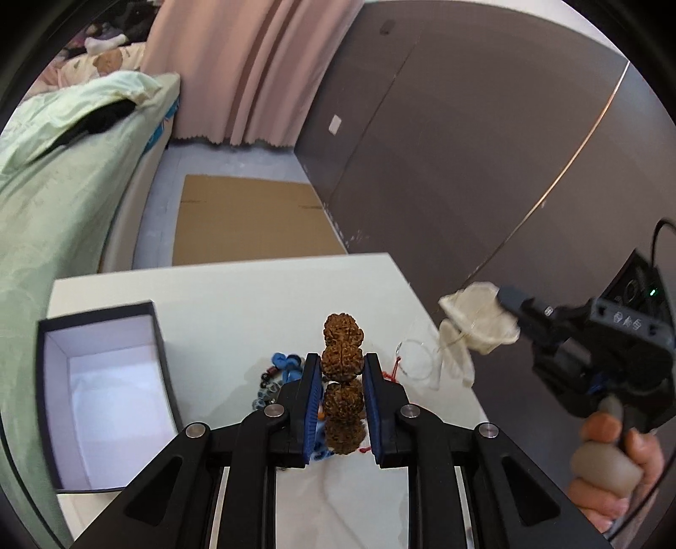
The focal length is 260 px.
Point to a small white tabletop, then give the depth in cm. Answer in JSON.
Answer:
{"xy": [237, 295], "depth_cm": 23.9}

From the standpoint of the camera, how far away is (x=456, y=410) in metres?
0.253

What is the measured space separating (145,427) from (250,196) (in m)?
1.120

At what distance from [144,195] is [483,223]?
101.7 centimetres

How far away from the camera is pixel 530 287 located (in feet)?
1.572

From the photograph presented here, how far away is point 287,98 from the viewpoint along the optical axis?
1.144 meters

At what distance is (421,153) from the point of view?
2.325 feet

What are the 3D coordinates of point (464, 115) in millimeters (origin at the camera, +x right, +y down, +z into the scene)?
(354, -509, 551)

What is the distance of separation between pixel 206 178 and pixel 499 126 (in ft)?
3.913

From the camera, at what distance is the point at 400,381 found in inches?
9.99

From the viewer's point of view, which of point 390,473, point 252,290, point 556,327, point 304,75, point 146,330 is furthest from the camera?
point 304,75

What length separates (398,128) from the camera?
2.542ft

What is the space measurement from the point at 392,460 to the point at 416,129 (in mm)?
906

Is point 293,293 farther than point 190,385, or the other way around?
point 293,293

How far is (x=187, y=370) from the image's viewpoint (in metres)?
0.177

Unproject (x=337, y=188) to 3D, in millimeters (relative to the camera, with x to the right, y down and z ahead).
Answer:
(-14, -480, 1124)

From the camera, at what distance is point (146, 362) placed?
16.0cm

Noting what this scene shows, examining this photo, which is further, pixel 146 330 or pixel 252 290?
pixel 252 290
